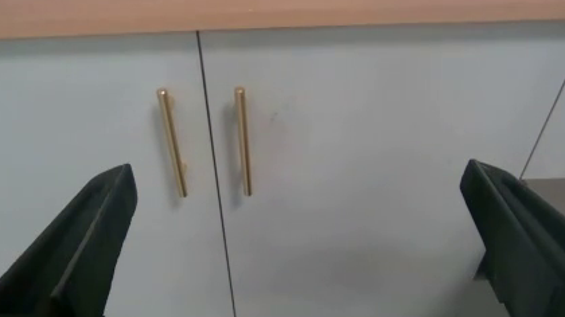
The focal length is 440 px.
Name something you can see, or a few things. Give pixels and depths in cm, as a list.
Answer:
- cabinet doors (351, 219): 58.2 cm

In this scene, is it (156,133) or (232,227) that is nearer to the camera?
(156,133)

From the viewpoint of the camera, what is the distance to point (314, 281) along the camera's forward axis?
66.0 cm

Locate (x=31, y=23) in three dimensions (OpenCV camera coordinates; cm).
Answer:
(-22.2, -11.9, 38.7)

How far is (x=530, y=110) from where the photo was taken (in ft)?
1.614

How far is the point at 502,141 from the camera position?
0.516m

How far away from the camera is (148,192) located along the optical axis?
20.72 inches

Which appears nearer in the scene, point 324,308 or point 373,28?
point 373,28

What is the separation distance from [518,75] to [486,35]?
0.219 ft

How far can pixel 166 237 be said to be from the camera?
57.7cm

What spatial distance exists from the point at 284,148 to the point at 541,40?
27.6 centimetres

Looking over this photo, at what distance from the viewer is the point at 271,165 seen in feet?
1.686

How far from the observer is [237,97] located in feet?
1.433

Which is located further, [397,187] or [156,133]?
[397,187]

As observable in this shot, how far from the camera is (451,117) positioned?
48.8 centimetres

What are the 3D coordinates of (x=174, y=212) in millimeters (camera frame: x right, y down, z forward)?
(-139, 69, 550)

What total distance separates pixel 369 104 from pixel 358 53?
62 mm

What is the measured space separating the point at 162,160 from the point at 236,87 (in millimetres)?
128
